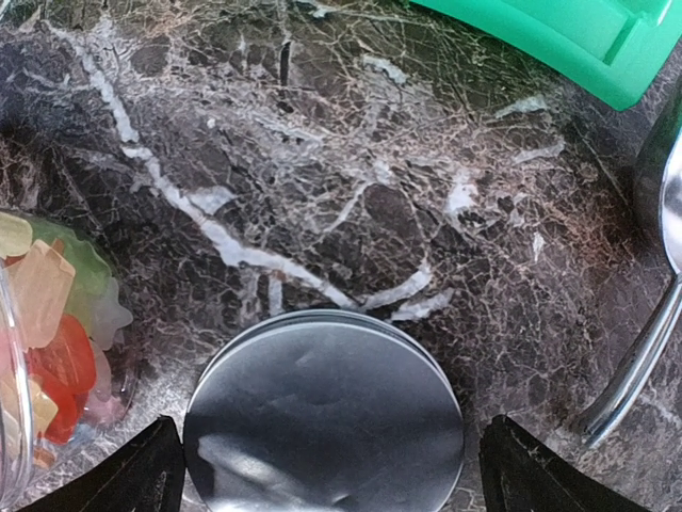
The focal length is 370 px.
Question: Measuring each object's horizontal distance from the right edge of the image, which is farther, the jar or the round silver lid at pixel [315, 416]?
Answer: the jar

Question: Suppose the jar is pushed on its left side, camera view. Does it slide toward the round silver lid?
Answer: yes

